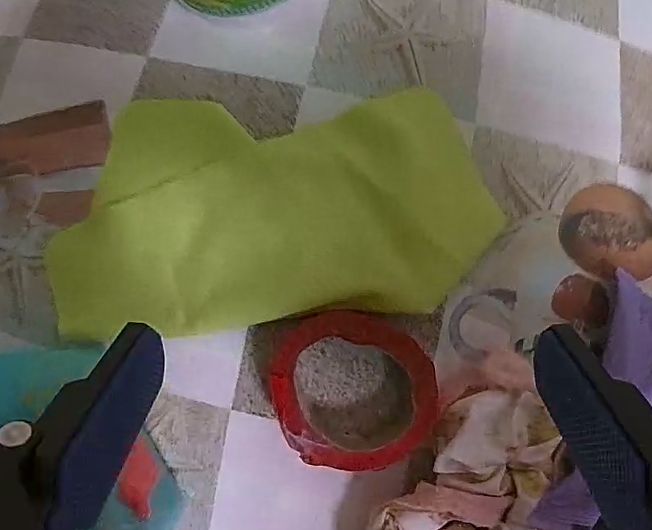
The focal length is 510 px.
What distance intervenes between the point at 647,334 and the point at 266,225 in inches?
5.77

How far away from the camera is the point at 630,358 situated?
0.157 m

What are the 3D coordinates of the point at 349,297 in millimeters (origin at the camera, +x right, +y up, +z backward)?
(8, -11, -167)

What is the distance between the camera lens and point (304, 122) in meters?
0.183

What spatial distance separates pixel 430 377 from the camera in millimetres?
164

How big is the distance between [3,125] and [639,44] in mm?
291

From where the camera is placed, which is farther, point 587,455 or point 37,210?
point 37,210

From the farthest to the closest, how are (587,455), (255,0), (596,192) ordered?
(596,192), (255,0), (587,455)

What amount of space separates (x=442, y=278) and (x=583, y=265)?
0.203ft

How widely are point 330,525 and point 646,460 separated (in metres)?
0.136

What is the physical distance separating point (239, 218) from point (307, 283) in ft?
0.110

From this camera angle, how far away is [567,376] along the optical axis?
3.69 inches

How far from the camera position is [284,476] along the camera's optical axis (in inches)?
6.89

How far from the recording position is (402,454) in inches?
6.37

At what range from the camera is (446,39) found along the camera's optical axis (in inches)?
7.32

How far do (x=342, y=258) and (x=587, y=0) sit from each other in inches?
6.54

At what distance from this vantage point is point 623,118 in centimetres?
18.5

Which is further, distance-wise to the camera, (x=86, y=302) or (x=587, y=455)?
(x=86, y=302)

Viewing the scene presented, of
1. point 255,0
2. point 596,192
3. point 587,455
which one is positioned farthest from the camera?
point 596,192

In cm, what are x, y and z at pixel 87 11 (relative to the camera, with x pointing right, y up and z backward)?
(-10.7, 10.7, -18.4)

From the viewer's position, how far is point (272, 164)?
178 millimetres

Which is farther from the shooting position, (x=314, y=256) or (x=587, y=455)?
(x=314, y=256)

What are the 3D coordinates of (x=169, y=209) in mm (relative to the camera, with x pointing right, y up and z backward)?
(-57, 19, -177)
